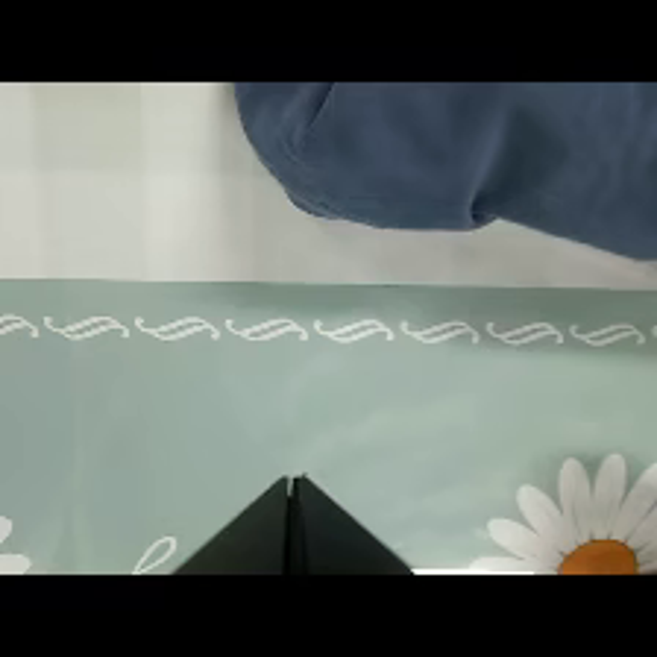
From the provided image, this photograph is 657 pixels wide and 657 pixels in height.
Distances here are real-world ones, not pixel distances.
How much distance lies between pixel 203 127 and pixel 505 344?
15.2cm

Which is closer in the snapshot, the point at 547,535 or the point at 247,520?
the point at 247,520

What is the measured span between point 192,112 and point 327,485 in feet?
0.541

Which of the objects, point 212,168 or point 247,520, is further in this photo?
point 212,168

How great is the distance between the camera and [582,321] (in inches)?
11.21

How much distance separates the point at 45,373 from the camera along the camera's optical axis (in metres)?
0.276

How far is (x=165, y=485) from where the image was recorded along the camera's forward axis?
11.62 inches

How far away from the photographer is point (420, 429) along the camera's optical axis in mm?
296

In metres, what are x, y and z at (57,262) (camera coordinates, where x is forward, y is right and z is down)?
(0.262, -0.089, -0.040)

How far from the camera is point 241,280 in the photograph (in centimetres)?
26.9

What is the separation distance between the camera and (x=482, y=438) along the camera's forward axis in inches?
11.77

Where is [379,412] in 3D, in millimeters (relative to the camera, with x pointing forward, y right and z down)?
(292, 41, 20)

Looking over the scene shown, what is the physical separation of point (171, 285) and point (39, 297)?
52 millimetres

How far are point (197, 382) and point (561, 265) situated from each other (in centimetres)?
15.8

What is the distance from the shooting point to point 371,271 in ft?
0.893

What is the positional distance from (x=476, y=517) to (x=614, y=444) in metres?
0.069

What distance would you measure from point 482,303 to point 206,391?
0.397 ft

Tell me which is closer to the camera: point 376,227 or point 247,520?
point 247,520

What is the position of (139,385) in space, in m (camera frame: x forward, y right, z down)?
(0.280, -0.061, 0.009)

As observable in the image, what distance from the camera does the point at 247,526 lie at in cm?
15.6

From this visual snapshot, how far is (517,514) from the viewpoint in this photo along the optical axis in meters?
0.312
